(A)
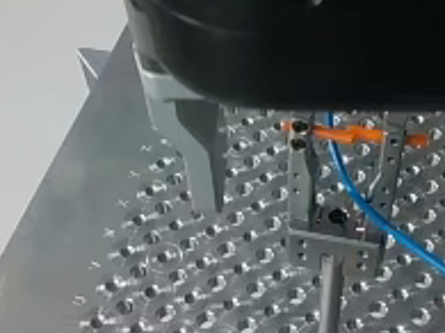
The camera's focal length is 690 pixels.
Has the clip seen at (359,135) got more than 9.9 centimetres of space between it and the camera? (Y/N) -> Y
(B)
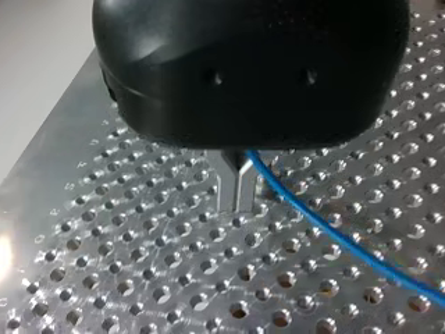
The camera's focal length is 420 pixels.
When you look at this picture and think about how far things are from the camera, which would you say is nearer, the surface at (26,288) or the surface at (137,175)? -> The surface at (26,288)
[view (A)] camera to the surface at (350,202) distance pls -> 36.8 centimetres
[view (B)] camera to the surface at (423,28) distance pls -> 33.9 centimetres
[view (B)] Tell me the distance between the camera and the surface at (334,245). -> 22.2 centimetres
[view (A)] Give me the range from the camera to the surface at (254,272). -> 34.7 centimetres
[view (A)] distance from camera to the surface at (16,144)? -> 143.7 centimetres
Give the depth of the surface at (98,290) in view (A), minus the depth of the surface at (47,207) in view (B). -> 9.0 centimetres
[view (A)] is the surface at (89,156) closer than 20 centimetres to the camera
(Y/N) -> N
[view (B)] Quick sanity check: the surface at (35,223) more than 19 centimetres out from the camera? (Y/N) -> Y
